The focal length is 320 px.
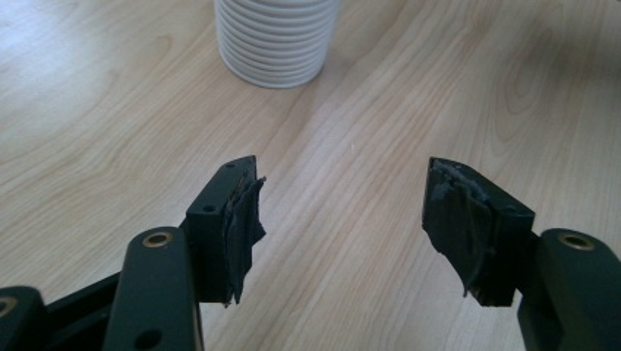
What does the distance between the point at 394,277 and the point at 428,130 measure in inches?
3.93

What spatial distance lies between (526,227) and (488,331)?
11.5 centimetres

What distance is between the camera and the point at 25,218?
146 mm

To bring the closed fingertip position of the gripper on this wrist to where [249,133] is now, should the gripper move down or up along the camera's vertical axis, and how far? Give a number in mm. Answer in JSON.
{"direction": "up", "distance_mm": 26}

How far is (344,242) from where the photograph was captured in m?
0.17

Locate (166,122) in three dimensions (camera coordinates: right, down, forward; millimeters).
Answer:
(-82, -31, 181)

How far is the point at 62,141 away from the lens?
0.17 meters

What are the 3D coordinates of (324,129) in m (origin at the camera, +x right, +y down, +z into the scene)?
(0.009, -0.028, 0.196)

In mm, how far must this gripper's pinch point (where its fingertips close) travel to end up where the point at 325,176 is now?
70

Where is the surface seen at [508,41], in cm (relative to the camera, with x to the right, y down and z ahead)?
(16.7, -11.3, 26.6)

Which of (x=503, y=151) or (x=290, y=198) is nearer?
(x=290, y=198)

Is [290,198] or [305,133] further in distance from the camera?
[305,133]

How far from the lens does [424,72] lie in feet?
0.76

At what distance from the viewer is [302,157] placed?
184 millimetres

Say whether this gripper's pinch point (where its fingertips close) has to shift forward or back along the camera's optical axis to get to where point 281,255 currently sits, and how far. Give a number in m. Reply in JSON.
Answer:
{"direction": "forward", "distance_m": 0.046}

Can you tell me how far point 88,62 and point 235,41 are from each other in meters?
0.09

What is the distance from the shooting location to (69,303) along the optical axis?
0.200ft

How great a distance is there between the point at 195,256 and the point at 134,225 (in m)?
0.10

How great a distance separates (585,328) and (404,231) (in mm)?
125

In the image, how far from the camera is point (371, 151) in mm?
194

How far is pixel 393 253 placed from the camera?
0.17 m

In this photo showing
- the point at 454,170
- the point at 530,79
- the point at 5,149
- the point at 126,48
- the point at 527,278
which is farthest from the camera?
the point at 530,79

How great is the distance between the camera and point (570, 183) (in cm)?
20.7

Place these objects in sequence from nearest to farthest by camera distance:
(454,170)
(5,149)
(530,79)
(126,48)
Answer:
(454,170), (5,149), (126,48), (530,79)

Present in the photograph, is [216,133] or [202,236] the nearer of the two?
[202,236]

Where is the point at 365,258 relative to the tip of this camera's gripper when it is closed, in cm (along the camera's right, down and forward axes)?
(1.8, 4.0, 5.2)
